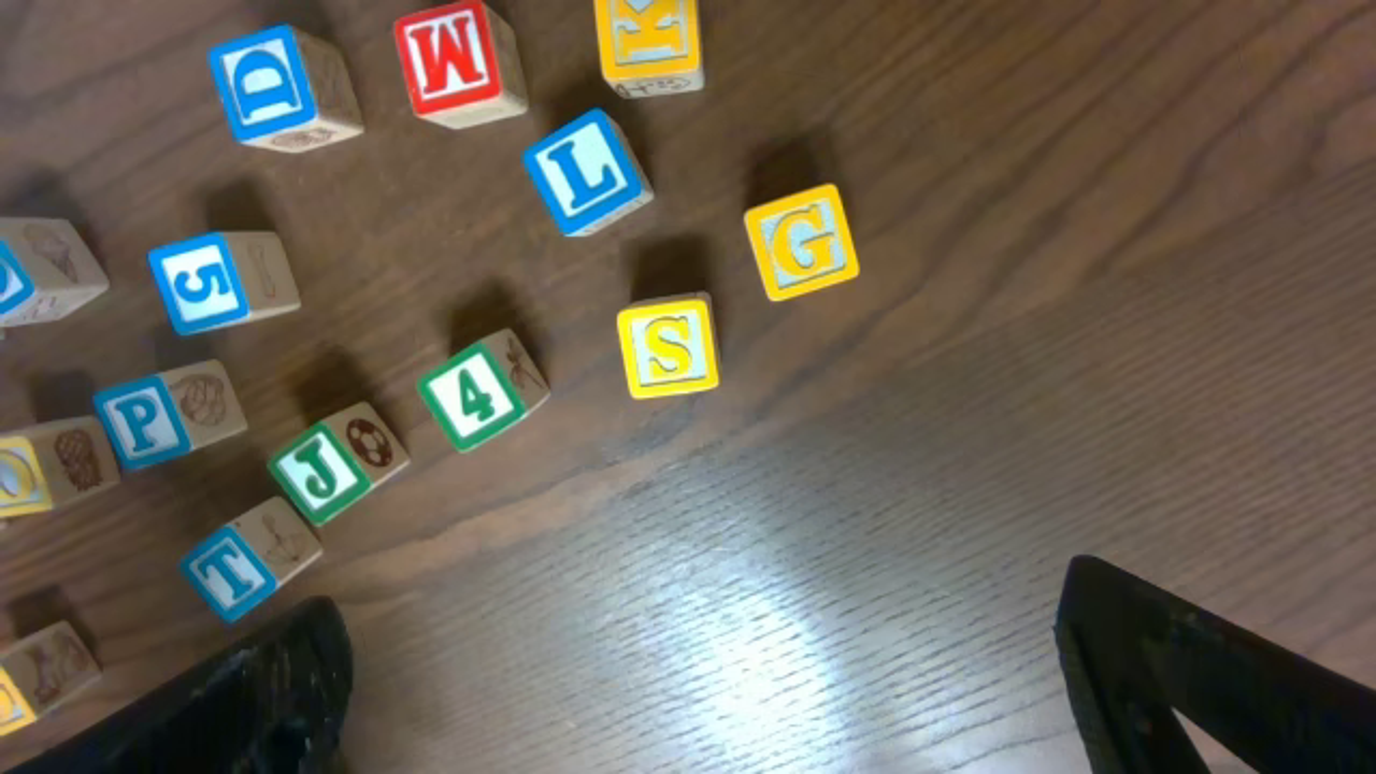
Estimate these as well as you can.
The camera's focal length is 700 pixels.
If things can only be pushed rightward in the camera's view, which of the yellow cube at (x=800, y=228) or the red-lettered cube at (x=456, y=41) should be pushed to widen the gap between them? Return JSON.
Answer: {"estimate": "the yellow cube"}
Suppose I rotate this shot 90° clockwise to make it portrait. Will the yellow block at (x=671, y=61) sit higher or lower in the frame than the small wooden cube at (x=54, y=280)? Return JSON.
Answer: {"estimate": "lower"}
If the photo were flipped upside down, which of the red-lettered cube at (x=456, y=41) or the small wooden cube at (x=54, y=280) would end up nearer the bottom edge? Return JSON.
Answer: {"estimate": "the red-lettered cube"}
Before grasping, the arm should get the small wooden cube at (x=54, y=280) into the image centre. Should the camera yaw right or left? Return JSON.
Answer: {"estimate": "left"}
